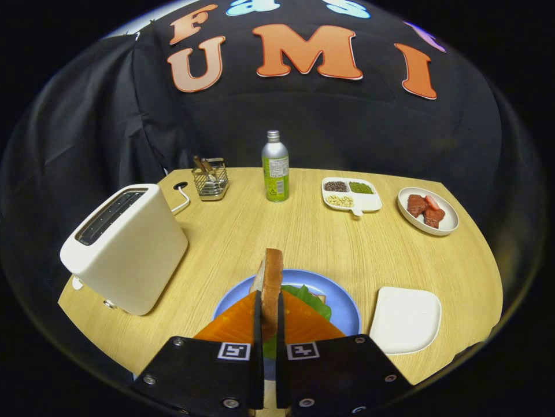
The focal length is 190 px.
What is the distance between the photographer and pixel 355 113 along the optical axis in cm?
55.7

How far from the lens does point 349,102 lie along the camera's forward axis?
1.755 ft

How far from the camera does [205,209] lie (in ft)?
1.623

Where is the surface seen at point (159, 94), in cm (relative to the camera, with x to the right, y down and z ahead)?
(-60.1, -70.1, 66.4)

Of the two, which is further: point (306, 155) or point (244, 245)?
point (306, 155)

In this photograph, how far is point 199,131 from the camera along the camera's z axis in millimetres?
795

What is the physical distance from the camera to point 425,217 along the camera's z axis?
15.40 inches

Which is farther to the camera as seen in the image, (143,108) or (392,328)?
(143,108)

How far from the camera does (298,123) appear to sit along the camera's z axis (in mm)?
643

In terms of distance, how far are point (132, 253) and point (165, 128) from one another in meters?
0.936

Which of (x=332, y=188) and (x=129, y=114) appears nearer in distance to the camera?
(x=332, y=188)

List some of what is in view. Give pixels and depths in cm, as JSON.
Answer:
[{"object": "blue plate", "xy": [343, 301], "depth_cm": 23.6}, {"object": "leafy greens", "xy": [310, 299], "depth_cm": 22.9}, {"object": "white toaster", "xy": [125, 246], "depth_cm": 19.1}, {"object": "white tray", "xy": [406, 319], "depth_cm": 19.6}]

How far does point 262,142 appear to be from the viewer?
0.737m

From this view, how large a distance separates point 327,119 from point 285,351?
0.724 m

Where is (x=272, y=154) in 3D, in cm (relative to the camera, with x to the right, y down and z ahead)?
(-1.1, -14.4, 42.5)

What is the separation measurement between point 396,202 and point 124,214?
632 millimetres

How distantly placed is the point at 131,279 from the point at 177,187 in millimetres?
489

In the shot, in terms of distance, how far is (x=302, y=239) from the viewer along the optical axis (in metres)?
0.385
